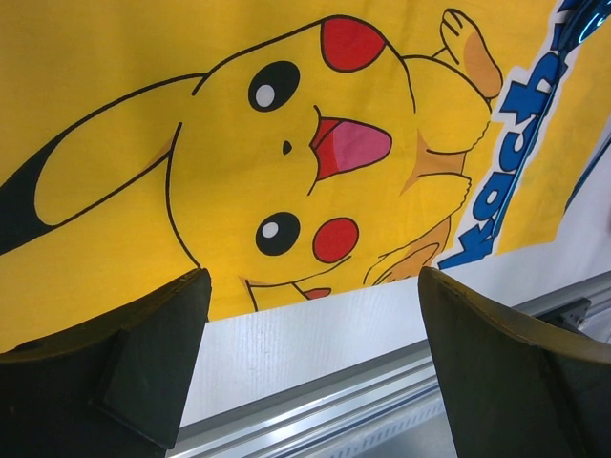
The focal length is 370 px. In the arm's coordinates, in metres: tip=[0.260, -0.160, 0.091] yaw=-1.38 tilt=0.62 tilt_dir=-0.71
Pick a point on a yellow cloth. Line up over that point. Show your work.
Yellow cloth: pixel (96, 57)
Spot straight below the gripper: (246, 206)
Gap right in the picture ≈ -0.056 m
Gap up in the picture ≈ 0.080 m
Picture right, in the arm's axes = (cos(yaw), sin(yaw)) = (cos(-1.38), sin(-1.38)) = (0.190, -0.982)
Picture up, in the arm's axes = (-sin(yaw), cos(yaw)) = (0.982, 0.190)
Move = gap right × picture right + gap up × picture up = -0.056 × (0.190, -0.982) + 0.080 × (0.982, 0.190) = (0.068, 0.070) m
Target = tip + move = (0.260, -0.160) + (0.068, 0.070) = (0.328, -0.090) m
Length of the move = √(0.068² + 0.070²) = 0.098 m
Lined up before moving (within 0.02 m)? 0.098 ≥ 0.02, so no
